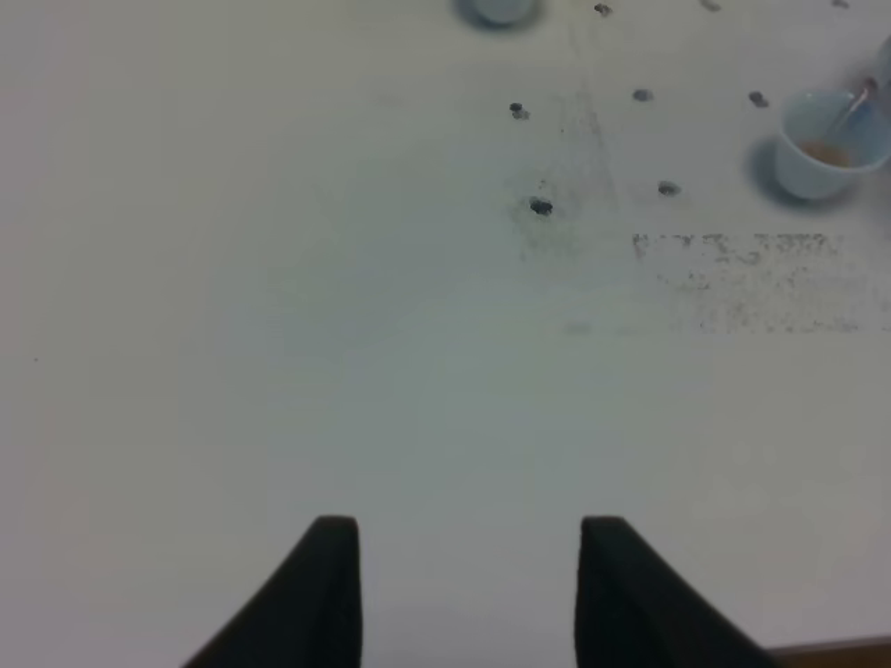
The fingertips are 18 cm off the table.
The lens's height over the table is 30 cm.
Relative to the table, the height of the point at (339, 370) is 0 cm.
